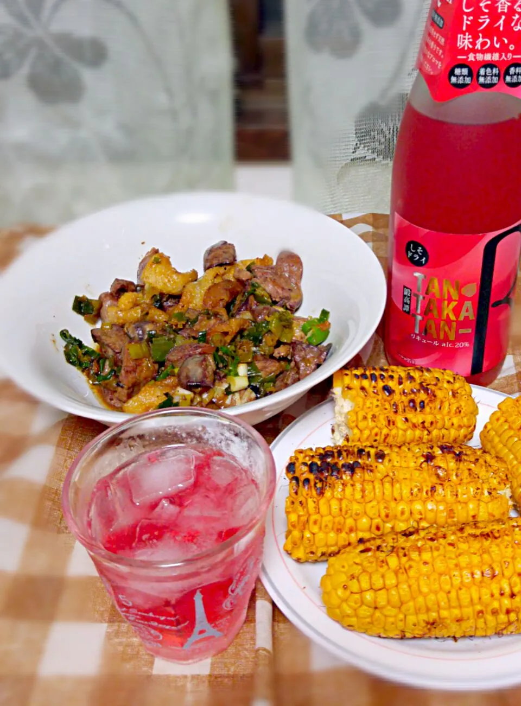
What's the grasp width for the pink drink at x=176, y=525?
3.0 inches
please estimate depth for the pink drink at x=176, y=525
15.6 inches
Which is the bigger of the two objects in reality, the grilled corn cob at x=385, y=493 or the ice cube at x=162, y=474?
the grilled corn cob
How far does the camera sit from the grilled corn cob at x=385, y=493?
17.0 inches
